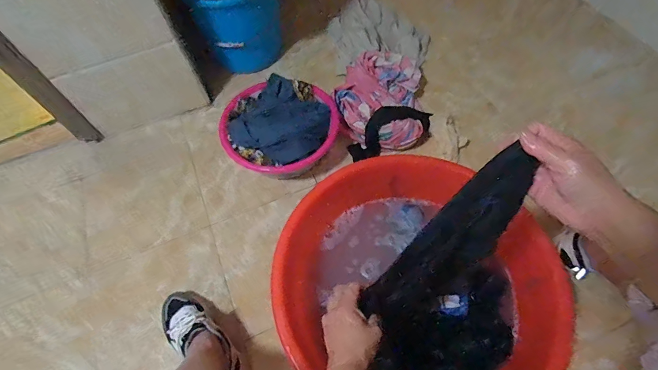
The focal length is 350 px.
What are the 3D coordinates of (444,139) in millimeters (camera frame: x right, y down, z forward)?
(311, -122, 955)

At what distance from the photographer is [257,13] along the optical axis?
1.117m

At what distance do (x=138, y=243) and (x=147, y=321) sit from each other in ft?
0.628

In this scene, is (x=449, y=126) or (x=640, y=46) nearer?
(x=449, y=126)

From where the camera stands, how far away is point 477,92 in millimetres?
1133

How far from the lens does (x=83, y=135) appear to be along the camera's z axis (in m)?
1.007

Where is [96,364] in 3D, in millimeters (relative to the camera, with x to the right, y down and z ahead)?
(-485, 373, 738)

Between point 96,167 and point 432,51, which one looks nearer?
point 96,167

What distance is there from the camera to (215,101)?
1.089m

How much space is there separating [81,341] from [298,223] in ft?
1.756

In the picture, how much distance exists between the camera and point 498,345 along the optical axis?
2.268ft

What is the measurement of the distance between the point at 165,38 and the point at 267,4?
366mm

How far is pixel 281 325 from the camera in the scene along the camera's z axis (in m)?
0.608

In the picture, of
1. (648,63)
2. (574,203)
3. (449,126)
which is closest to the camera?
(574,203)

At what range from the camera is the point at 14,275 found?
82.3 centimetres

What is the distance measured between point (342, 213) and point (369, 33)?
0.678 m

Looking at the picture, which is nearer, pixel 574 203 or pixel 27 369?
pixel 574 203

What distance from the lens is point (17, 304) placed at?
783mm

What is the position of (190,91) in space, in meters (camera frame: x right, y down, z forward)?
(-0.405, -0.275, 1.040)

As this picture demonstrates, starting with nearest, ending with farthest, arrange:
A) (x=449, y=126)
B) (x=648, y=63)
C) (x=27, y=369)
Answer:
(x=27, y=369) < (x=449, y=126) < (x=648, y=63)

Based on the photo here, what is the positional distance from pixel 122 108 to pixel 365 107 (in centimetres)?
68.5

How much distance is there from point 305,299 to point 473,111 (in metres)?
0.770

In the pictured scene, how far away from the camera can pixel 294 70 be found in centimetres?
122.1
